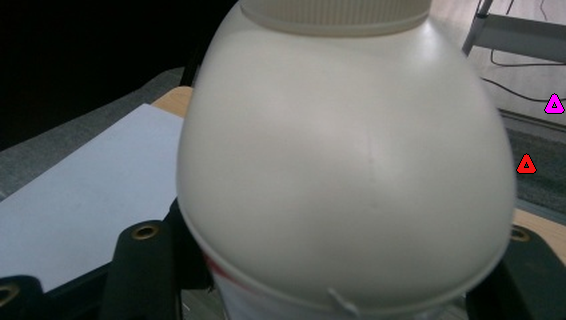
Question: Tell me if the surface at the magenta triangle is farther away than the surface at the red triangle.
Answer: Yes

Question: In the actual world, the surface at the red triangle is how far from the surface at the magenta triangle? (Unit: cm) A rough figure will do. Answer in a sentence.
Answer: From the surface at the red triangle to the surface at the magenta triangle it is 50 cm.

